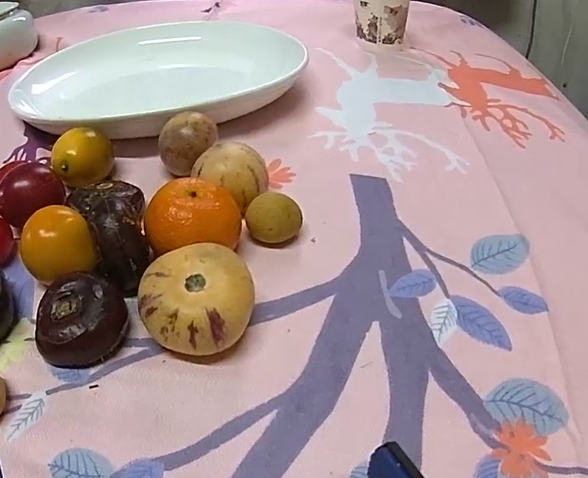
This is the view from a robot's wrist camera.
Give the depth of point (77, 413) relative to the camera. I need it in mm. Tell me briefly.
It's 144 millimeters away.
I'd like the distance from the camera to point (449, 141). I need it in mm. Tell me briefly.
Around 310 millimeters.
I want to know how far point (91, 363) is from the camera. I need it in mm. Tell me briefly.
Estimated at 162 millimeters.
I want to know how far point (209, 50) is from the camera. I need it in mm. Tell me briefly.
The depth is 422 millimeters.
Is it the case that point (184, 11) is closer to the camera than point (102, 174)? Yes or no?
no
Work out how far point (67, 14) is from the camera's viewpoint. I need it in mm. Tell me briefly.
That's 629 millimeters.
Distance, point (77, 413) to point (67, 14)? I need it in mm. Tell me briefly.
Estimated: 737 millimeters.
